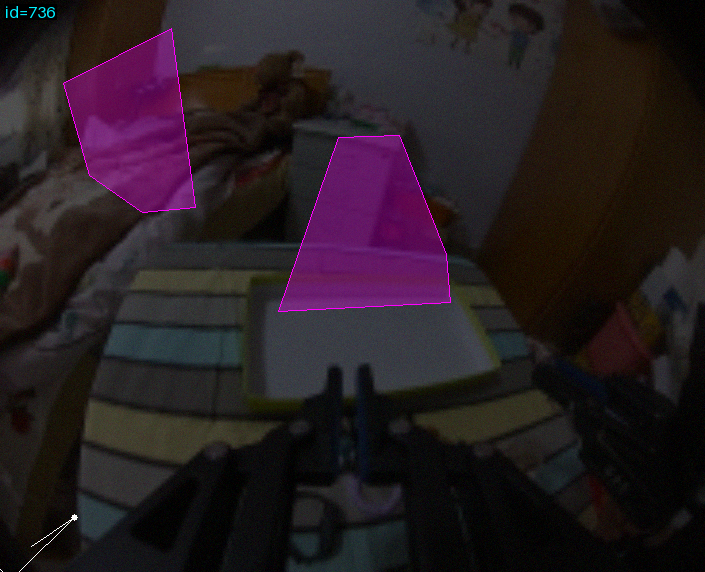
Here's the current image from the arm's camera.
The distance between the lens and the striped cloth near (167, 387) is 0.212 m.
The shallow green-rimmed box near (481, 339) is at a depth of 0.314 m.
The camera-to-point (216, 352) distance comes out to 0.254 m.
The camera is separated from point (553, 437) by 0.245 m.
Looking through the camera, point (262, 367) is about 0.252 m away.
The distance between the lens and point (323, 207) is 1.053 m.
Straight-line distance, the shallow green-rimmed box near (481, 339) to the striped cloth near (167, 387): 0.361 m.
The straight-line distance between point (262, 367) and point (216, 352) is 0.053 m.
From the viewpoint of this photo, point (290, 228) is 1.151 m away.
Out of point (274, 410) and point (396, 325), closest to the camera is point (274, 410).
